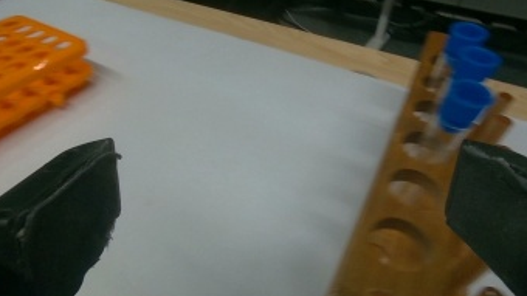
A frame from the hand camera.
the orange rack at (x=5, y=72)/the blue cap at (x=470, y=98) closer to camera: the blue cap
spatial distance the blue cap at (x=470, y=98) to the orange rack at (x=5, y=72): 33.9 cm
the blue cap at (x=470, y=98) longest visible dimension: 2.2 cm
